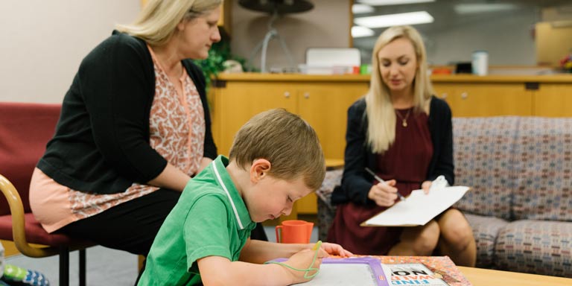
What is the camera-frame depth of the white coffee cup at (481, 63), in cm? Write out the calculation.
Opposite edges: (480, 50), (480, 75)
True size across the line of sight ≈ 17.8 cm
Apparent size = 75 − 50 = 25 px
Focal length ≈ 490 px
Distance from the camera = focal length × true size / apparent size = 490 × 17.8 / 25 = 348.9 cm
